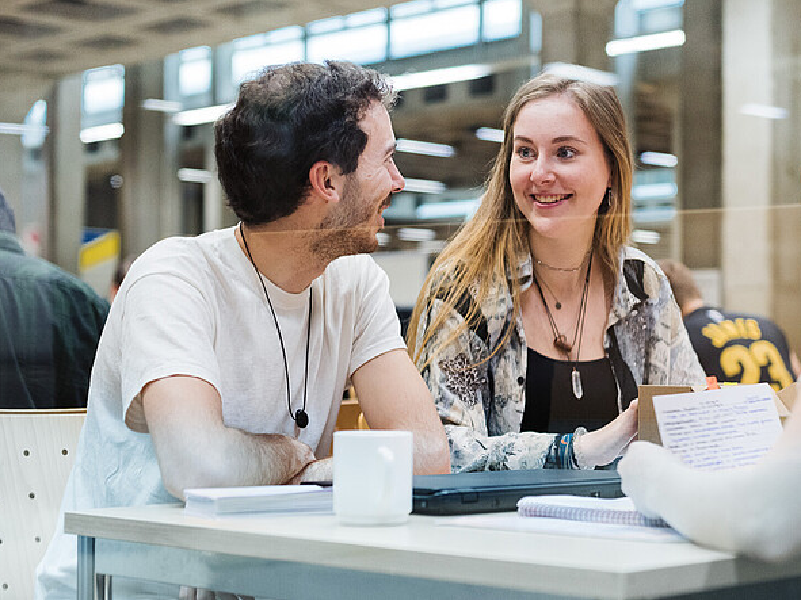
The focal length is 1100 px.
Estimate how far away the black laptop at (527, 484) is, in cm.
119.2
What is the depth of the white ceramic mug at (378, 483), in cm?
107.7
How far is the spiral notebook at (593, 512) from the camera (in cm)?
107.6
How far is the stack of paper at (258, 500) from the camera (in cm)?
116.0
